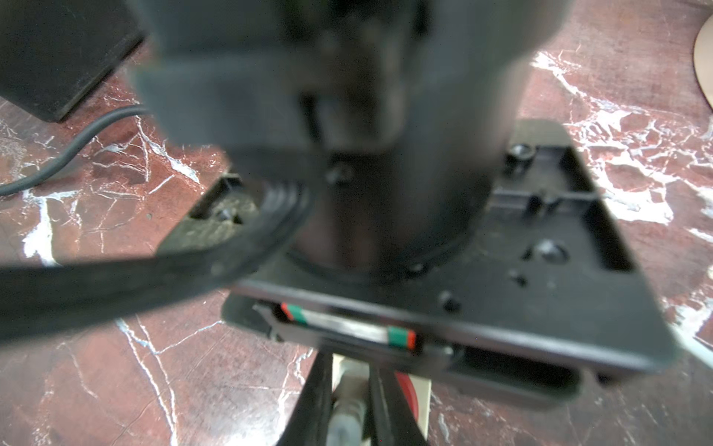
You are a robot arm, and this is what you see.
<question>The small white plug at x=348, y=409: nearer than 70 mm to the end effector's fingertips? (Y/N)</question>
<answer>Y</answer>
